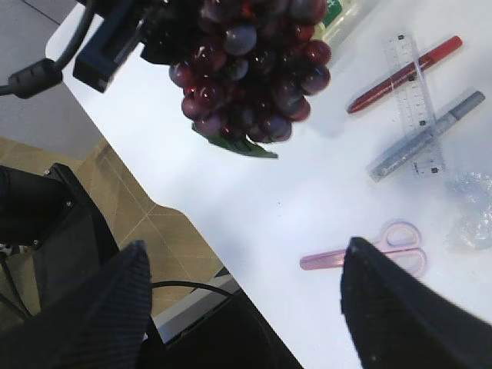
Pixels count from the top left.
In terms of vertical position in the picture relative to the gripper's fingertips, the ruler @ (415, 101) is further up.
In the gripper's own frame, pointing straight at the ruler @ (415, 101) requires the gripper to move down.
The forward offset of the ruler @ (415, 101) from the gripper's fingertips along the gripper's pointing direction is 11.2 in.
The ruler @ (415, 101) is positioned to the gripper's right.
